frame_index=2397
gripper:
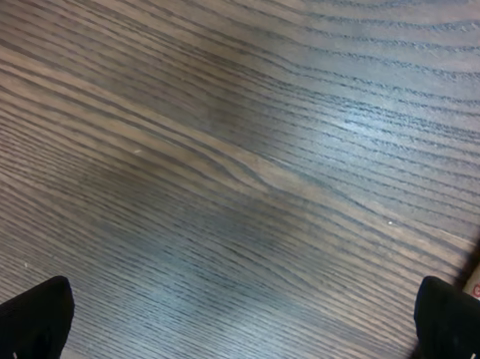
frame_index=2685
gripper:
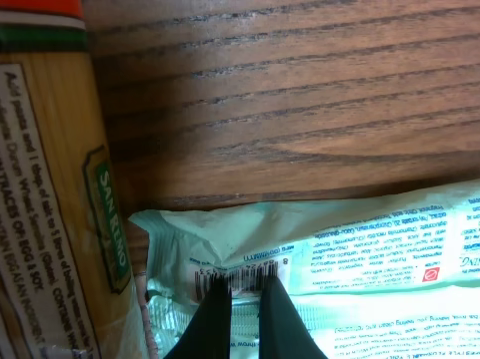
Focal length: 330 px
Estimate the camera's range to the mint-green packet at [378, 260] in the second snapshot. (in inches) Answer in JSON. {"estimate_in": 3.7}
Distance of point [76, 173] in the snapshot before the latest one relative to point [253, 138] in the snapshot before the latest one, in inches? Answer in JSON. {"estimate_in": 4.1}
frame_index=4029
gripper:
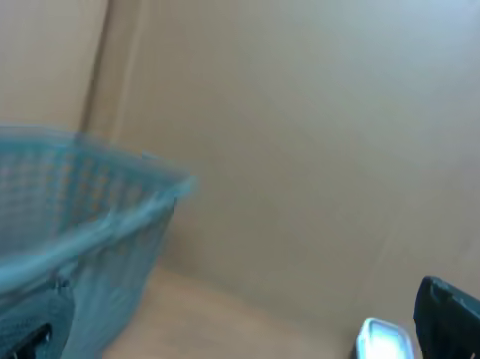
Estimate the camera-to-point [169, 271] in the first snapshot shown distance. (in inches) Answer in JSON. {"estimate_in": 7.6}
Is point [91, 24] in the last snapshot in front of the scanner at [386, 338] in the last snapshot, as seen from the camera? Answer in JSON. {"estimate": false}
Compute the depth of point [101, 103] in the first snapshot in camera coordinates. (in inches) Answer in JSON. {"estimate_in": 7.1}
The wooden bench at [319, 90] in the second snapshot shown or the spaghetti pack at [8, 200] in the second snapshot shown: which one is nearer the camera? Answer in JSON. {"estimate": "spaghetti pack"}
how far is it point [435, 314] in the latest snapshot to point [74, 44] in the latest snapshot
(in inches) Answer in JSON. {"estimate_in": 32.9}
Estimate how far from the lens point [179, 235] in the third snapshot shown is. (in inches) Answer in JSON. {"estimate_in": 30.5}
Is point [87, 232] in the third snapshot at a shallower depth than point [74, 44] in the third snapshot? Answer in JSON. {"estimate": true}
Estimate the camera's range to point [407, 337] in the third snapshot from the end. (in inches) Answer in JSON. {"estimate_in": 7.4}
